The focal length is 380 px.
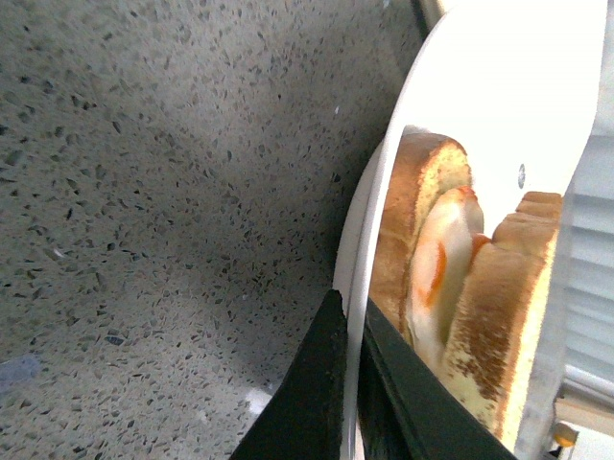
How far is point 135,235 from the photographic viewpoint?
10.1 centimetres

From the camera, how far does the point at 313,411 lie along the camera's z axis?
6.2 cm

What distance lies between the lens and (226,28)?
0.107 meters

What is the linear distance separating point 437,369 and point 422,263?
3.6 cm

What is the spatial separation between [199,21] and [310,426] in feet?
0.329

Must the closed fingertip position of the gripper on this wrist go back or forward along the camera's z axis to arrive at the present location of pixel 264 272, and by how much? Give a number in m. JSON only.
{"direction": "forward", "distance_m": 0.037}

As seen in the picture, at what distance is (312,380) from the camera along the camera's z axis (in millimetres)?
68

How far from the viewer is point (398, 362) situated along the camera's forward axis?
7.3cm

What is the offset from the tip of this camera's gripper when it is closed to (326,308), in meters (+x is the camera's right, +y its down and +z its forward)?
(-0.006, -0.002, -0.012)

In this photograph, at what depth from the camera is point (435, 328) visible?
12.8 centimetres

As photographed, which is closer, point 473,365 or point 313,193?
point 473,365

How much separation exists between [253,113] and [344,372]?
0.273 feet

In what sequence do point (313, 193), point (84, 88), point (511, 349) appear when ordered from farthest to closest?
1. point (313, 193)
2. point (511, 349)
3. point (84, 88)

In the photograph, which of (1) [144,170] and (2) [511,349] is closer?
(1) [144,170]

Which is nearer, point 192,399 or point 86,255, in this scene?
point 86,255

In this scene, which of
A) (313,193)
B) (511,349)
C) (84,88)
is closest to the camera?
(84,88)

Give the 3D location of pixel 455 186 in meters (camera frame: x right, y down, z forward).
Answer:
(0.054, -0.018, 0.139)

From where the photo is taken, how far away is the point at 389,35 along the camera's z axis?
161 millimetres

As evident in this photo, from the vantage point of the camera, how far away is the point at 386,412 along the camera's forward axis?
7.0 centimetres

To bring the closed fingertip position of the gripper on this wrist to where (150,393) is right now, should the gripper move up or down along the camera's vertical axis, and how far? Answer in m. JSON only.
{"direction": "down", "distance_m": 0.030}

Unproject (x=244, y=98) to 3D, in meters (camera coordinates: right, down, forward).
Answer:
(-0.019, -0.042, 0.116)

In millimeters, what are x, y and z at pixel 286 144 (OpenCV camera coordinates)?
(-7, -32, 133)

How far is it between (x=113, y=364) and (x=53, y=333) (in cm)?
2.0

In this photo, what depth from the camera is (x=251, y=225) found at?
0.130 meters

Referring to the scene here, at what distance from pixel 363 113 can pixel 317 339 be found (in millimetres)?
111

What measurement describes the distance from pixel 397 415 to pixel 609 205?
2.247 feet

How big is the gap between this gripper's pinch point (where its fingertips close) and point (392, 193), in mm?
46
